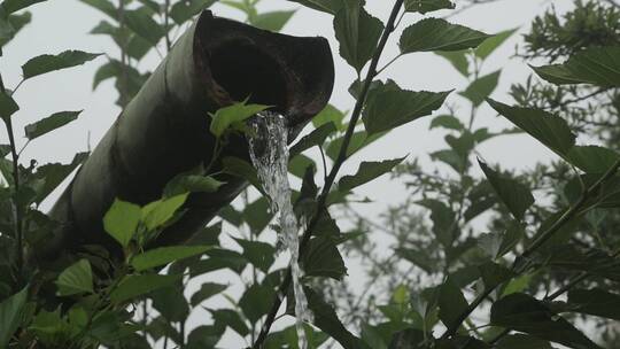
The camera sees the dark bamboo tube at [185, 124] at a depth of 1.3 meters.
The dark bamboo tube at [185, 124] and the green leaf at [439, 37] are 0.3 meters apart.
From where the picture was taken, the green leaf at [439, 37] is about 1.4 meters away.
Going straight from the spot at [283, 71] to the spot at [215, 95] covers 0.1 meters.
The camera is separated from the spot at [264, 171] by 1.3 meters.
